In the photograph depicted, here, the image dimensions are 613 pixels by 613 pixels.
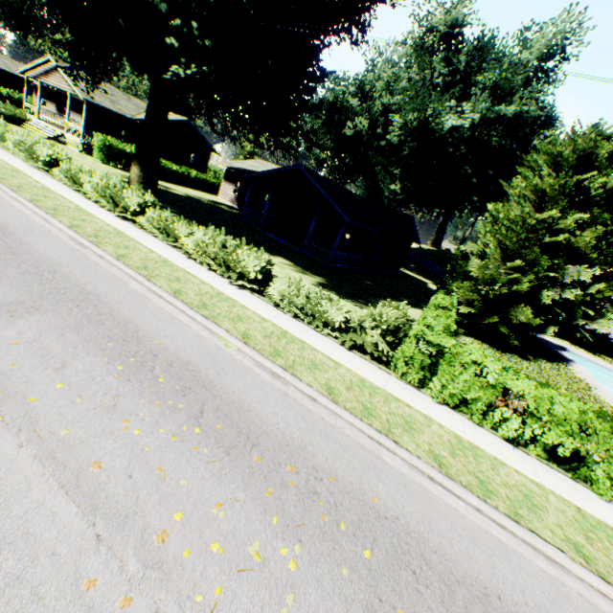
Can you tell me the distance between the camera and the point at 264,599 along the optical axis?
3320mm

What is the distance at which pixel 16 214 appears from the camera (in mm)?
10273

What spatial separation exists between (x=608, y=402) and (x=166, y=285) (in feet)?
74.4

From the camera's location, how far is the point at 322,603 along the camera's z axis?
3.47 metres

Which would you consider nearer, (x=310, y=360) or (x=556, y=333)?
(x=310, y=360)

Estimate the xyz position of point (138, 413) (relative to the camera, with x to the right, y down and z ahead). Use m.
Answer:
(-2.68, 1.70, 4.88)

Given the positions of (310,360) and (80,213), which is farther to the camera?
(80,213)

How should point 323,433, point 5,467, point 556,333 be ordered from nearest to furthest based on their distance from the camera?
point 5,467, point 323,433, point 556,333

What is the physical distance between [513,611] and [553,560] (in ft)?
5.87

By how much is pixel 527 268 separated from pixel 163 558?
1942cm

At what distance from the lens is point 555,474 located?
7.66 m

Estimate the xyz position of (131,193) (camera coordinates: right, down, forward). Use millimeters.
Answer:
(-8007, -5155, 14039)

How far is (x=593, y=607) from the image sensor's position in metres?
4.75

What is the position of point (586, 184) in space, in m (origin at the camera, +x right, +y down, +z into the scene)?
(13.63, -5.94, 14.91)

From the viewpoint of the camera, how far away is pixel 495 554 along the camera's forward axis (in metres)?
4.98

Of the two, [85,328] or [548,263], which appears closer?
[85,328]

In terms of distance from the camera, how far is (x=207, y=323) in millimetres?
8133

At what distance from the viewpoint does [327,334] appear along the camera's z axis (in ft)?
34.2

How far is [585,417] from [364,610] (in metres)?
7.81

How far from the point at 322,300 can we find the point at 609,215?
37729 mm

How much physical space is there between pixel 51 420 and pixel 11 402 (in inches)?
24.2

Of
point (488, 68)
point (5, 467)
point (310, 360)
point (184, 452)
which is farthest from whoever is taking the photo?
point (488, 68)

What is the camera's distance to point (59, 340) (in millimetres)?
5695
